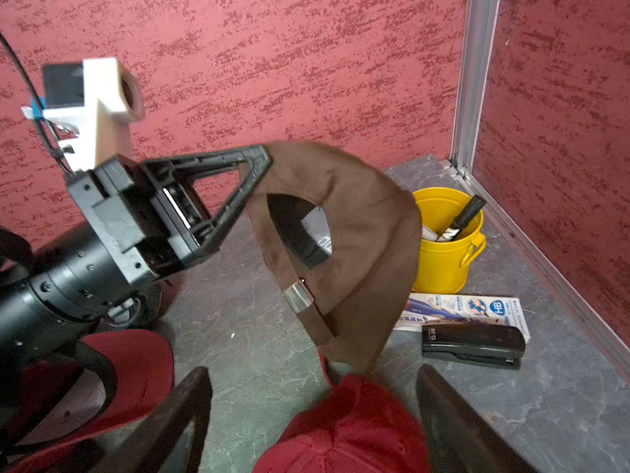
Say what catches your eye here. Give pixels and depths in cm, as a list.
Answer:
- brown cap (367, 213): 20.3 cm

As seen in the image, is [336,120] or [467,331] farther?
[336,120]

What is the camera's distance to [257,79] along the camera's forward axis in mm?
440

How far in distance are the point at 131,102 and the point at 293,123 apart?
0.338 m

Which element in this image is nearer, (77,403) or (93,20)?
(93,20)

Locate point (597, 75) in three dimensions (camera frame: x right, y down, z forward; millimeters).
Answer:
(303, -161, 286)

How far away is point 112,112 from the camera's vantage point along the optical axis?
0.569 feet

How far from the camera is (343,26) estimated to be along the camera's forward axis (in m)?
0.407

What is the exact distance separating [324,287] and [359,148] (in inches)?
16.08

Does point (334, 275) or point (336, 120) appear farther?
point (336, 120)

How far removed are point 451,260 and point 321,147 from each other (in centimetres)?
21.7

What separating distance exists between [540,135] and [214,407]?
493 millimetres

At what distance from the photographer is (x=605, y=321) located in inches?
13.87

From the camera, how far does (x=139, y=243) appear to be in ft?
0.497

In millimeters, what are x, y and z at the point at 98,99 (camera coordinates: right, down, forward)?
(-138, -81, 165)

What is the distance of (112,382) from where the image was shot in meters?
0.389

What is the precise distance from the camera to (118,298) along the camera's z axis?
171mm

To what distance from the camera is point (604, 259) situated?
332 millimetres
